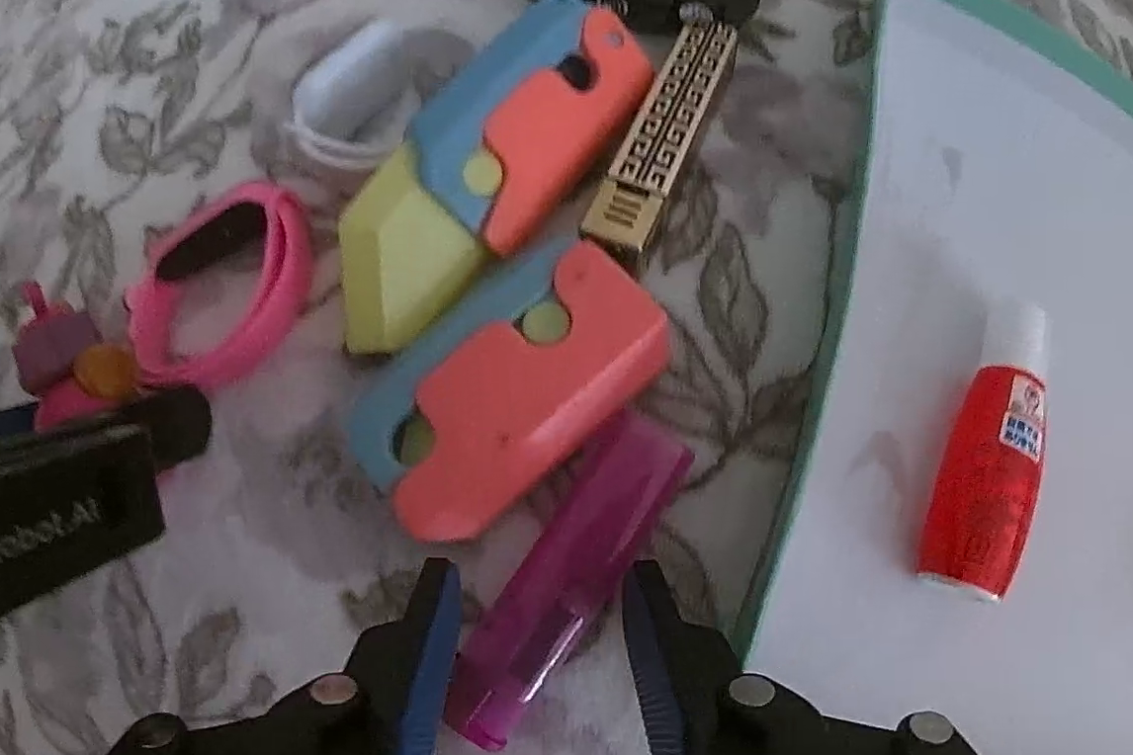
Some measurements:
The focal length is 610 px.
[request] If you cropped inward from the left edge of this photo, which would be cut off first, the red bottle seen at x=986, y=452 or the purple translucent tube?
(1) the purple translucent tube (2) the red bottle
[reply] 1
[request] If this photo were flipped top-to-bottom, would the purple translucent tube be to the left or right of the red bottle seen at x=986, y=452?
(1) left (2) right
[reply] 1
[request] Suppose a sheet of paper hides the photo's left half. Would most of the teal-rimmed tray seen at x=813, y=432 be hidden?
(1) yes (2) no
[reply] 2
